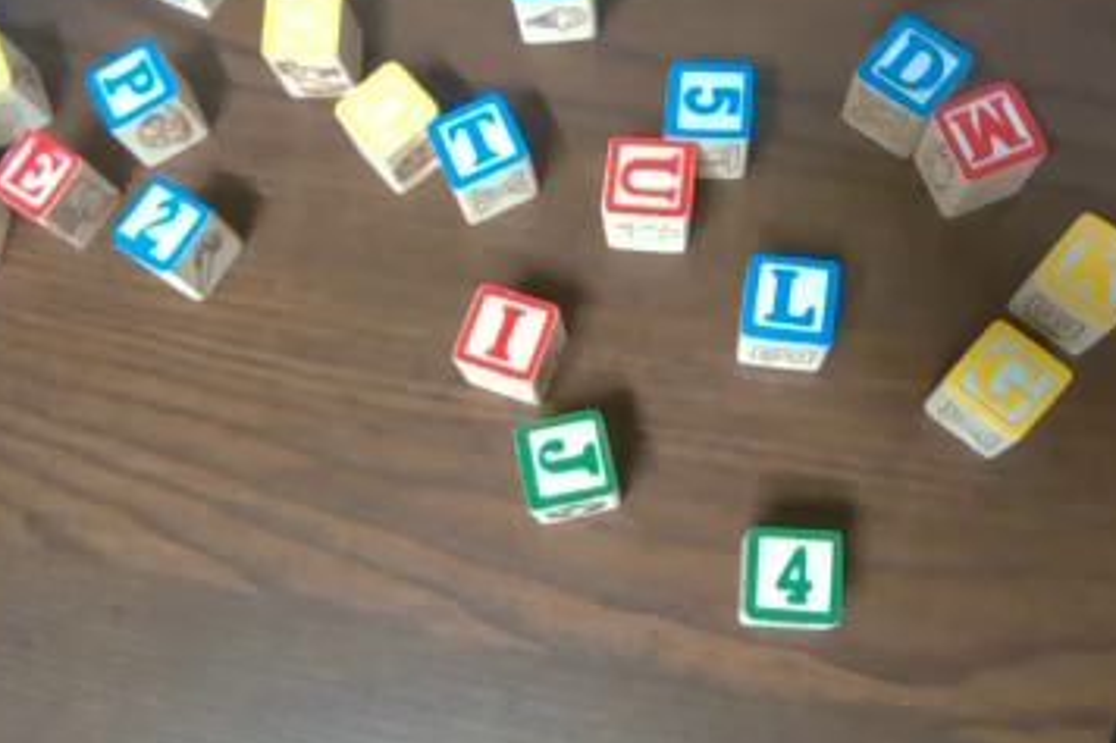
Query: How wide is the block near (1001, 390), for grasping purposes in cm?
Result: 4
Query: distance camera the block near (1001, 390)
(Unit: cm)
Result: 33
